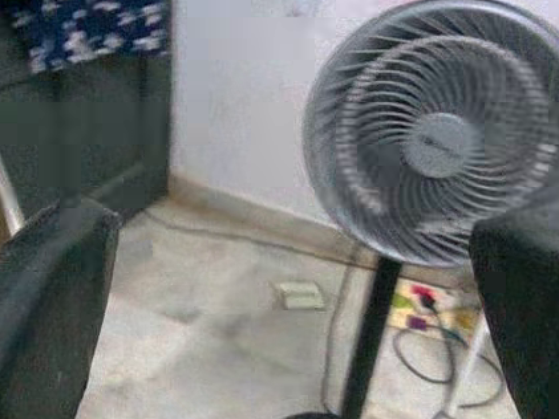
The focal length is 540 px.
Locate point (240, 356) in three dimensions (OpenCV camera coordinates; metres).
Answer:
(-0.080, 0.301, 1.112)

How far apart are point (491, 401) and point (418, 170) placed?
2.476 ft

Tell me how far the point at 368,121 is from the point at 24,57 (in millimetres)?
754

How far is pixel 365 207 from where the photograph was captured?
0.556 meters

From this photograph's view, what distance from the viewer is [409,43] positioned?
0.499 m

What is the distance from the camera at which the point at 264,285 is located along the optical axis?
1.310m

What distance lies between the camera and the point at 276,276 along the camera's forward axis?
1.345 metres

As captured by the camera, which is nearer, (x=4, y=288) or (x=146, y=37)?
(x=4, y=288)

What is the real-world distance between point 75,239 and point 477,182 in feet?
1.628

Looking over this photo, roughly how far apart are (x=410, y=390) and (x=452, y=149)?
2.371 ft

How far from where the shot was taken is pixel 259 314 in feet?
4.010

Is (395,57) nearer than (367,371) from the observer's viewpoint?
Yes

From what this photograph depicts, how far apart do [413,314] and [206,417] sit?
54.5 cm

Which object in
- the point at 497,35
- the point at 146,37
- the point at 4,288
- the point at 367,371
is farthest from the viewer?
the point at 146,37

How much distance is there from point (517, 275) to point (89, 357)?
6.9cm

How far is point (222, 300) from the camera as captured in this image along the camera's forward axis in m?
1.246

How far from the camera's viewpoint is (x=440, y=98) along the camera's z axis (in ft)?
1.681

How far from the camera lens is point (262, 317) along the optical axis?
1215 millimetres

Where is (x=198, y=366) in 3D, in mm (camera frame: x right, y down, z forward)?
(-162, 313, 1075)

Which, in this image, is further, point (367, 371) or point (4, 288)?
point (367, 371)

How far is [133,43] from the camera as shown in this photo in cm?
117.6

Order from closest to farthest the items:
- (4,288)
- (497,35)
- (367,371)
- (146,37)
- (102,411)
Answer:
(4,288) < (497,35) < (367,371) < (102,411) < (146,37)

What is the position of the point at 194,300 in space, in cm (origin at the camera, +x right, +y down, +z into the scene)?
(-19.5, 20.8, 123.4)
